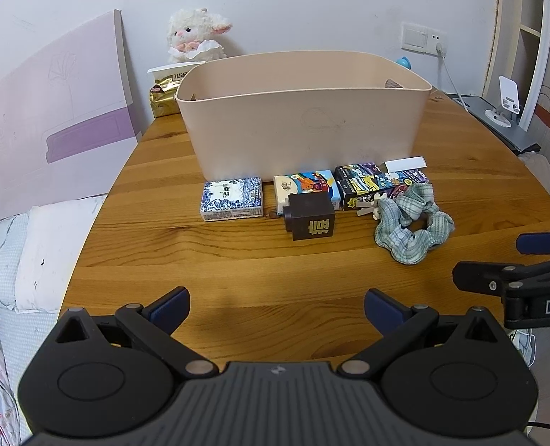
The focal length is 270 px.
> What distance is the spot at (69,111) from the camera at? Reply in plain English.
The spot at (69,111) appears at a camera distance of 55.6cm.
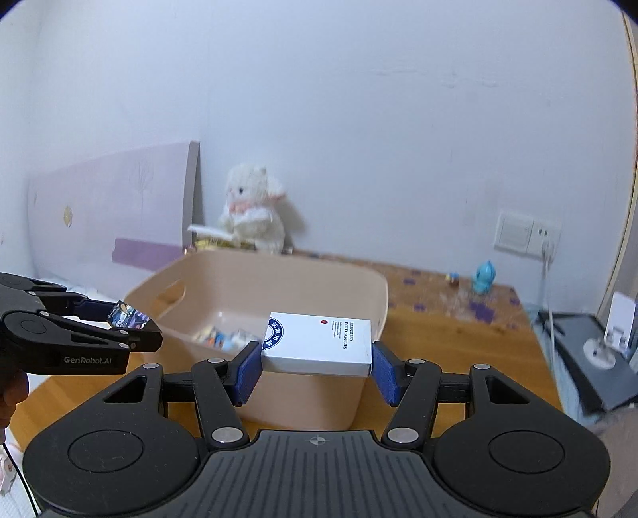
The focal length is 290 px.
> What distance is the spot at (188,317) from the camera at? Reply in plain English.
The spot at (188,317) appears at a camera distance of 43.3cm.
